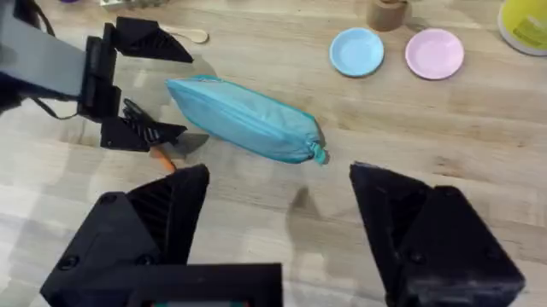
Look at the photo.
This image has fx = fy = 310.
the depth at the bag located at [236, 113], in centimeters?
40 cm or so.
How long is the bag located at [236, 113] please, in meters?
Roughly 0.23 m.
